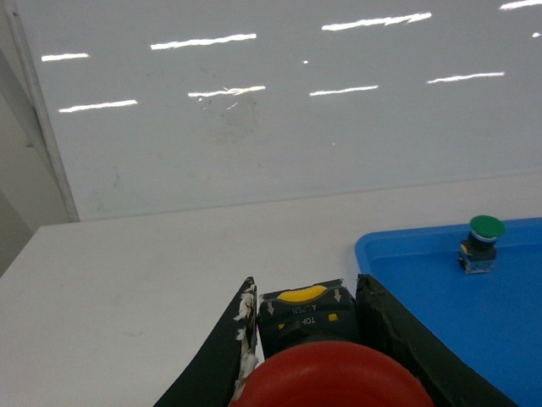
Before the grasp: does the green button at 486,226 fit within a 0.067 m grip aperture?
Yes
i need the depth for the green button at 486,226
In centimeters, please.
41.8
